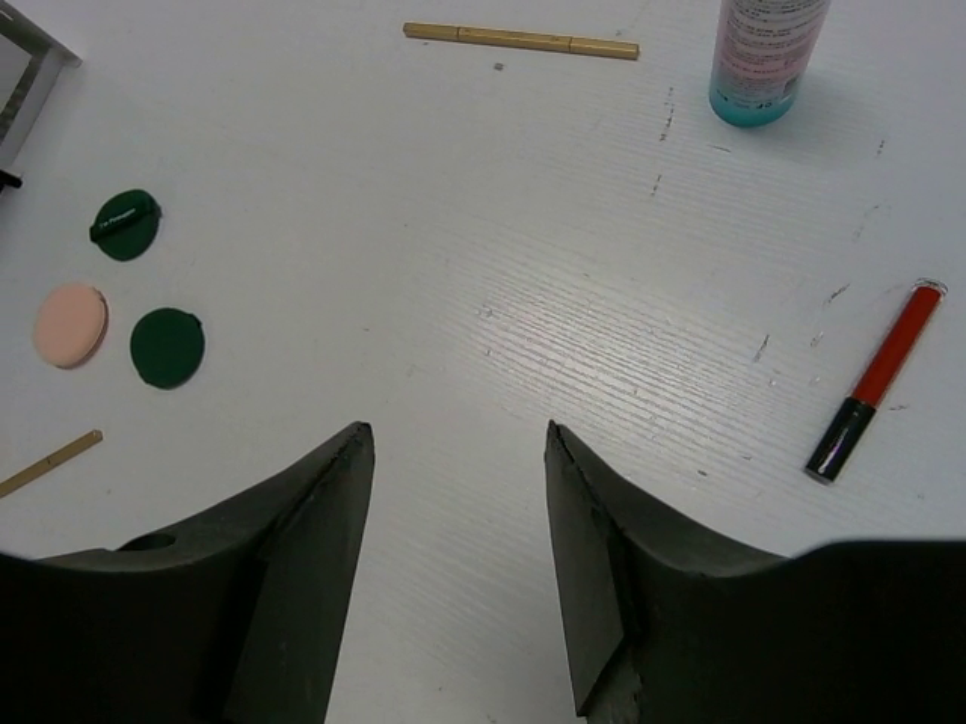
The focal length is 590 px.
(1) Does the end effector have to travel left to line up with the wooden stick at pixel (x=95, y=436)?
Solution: yes
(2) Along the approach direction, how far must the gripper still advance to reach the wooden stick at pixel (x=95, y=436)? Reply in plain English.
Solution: The approach-axis offset between the TCP and the wooden stick at pixel (x=95, y=436) is 0.127 m.
